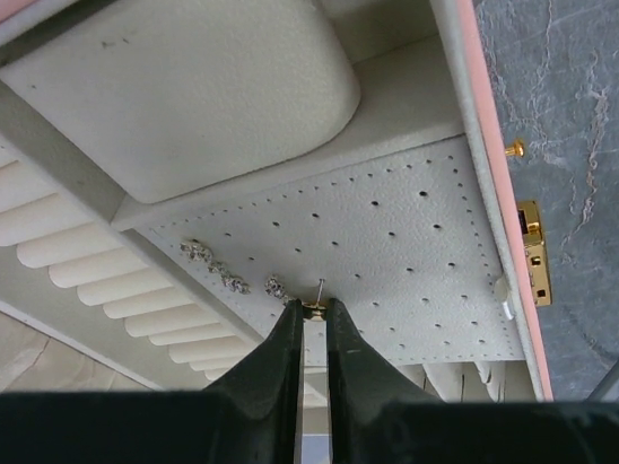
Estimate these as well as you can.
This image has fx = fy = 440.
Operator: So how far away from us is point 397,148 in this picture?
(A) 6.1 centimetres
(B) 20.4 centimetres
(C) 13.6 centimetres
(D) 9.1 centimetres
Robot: (D) 9.1 centimetres
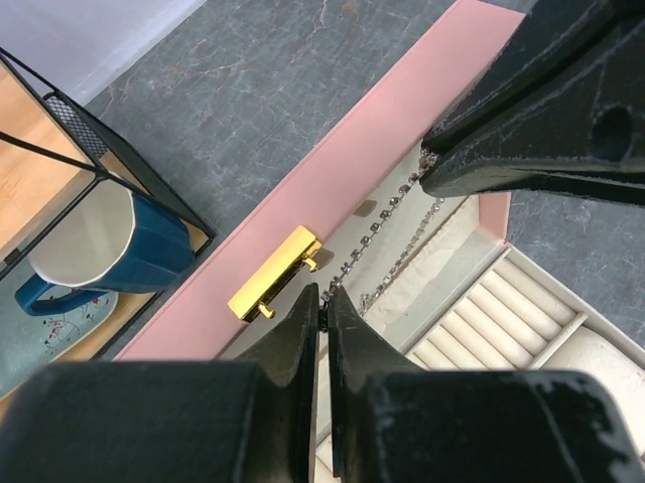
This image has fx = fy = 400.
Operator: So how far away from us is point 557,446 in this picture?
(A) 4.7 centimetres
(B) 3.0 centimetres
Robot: (B) 3.0 centimetres
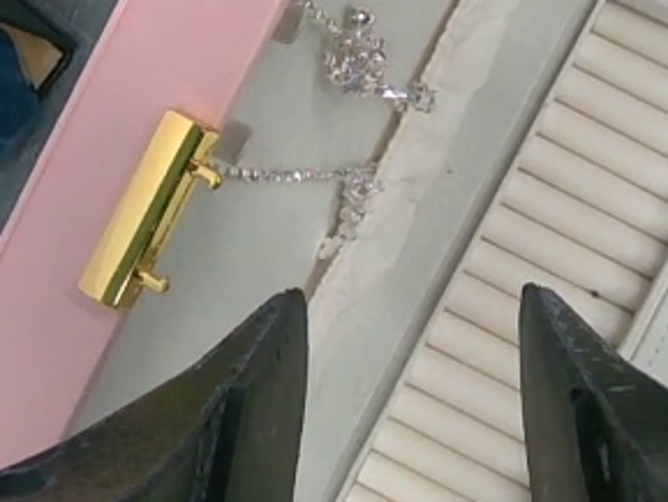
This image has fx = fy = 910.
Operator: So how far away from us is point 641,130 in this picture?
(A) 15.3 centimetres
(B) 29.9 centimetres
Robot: (B) 29.9 centimetres
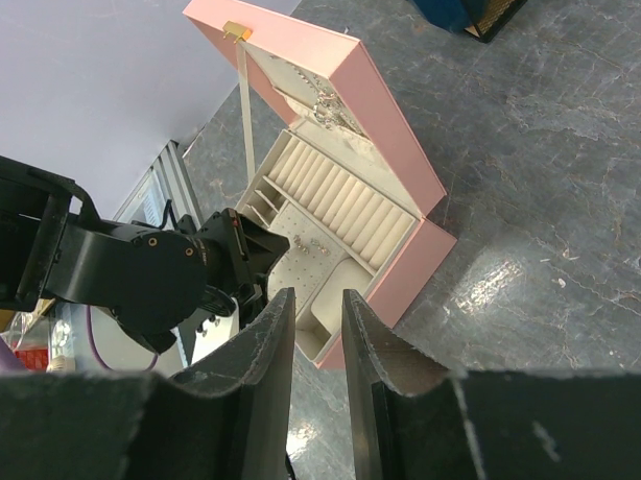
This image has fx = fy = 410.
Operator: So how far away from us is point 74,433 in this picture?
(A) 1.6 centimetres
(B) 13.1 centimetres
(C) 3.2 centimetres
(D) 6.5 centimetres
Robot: (C) 3.2 centimetres
